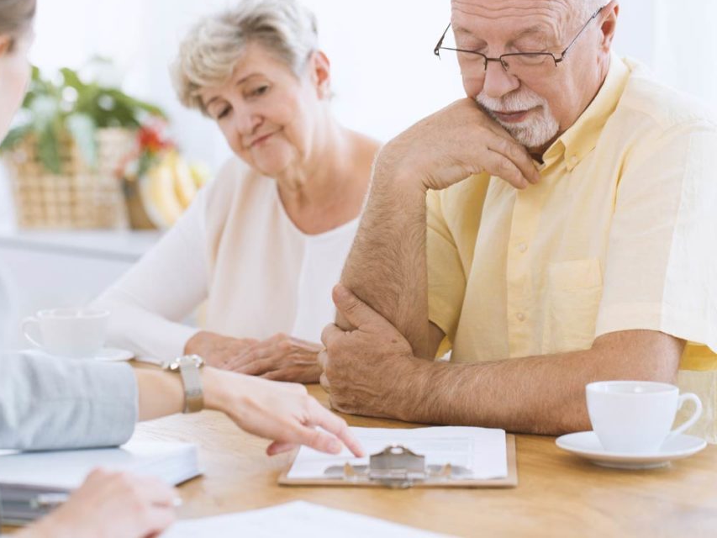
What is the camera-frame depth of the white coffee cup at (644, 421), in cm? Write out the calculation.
Opposite edges: (587, 412), (702, 412)
Actual span across the line of sight ≈ 12.2 cm
Apparent span = 702 − 587 = 115 px
Focal length ≈ 1120 px
Distance = focal length × actual span / apparent span = 1120 × 12.2 / 115 = 118.8 cm
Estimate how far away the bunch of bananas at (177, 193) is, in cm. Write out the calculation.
Opposite edges: (196, 164), (153, 224)
Actual span across the line of sight ≈ 24.1 cm
Apparent span = √((196 − 153)² + (224 − 164)²) = 74 px
Distance = focal length × actual span / apparent span = 1120 × 24.1 / 74 = 364.8 cm
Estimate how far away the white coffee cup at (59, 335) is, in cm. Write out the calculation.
Opposite edges: (22, 329), (105, 333)
Actual span across the line of sight ≈ 13.6 cm
Apparent span = √((105 − 22)² + (333 − 329)²) = 83 px
Distance = focal length × actual span / apparent span = 1120 × 13.6 / 83 = 183.5 cm
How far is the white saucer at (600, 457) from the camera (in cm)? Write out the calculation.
Opposite edges: (555, 444), (703, 449)
Actual span across the line of sight ≈ 16.1 cm
Apparent span = √((703 − 555)² + (449 − 444)²) = 148 px
Distance = focal length × actual span / apparent span = 1120 × 16.1 / 148 = 121.8 cm
